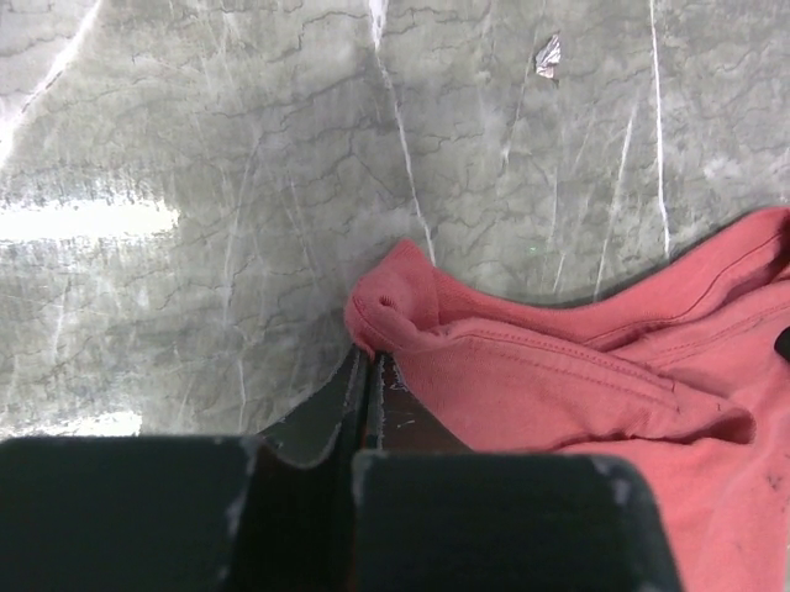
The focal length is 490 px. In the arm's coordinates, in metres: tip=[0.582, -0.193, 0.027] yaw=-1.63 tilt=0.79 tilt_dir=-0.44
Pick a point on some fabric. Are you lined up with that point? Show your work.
Fabric: pixel (664, 376)
Going straight down, the gripper lands at: (367, 350)
Gap right in the picture ~ 0.120 m
Gap up in the picture ~ -0.019 m
Picture right, in the arm's axes = (cos(yaw), sin(yaw)) = (cos(-1.63), sin(-1.63)) = (-0.059, -0.998)
Picture up, in the arm's axes = (-sin(yaw), cos(yaw)) = (0.998, -0.059)
Move = gap right * picture right + gap up * picture up = 0.120 * (-0.059, -0.998) + (-0.019) * (0.998, -0.059) = (-0.026, -0.119) m
New position = tip + move = (0.582, -0.193) + (-0.026, -0.119) = (0.556, -0.312) m
Distance to move = sqrt((-0.026)**2 + (-0.119)**2) = 0.122 m
Lined up (within 0.02 m)? 0.122 >= 0.02, so no
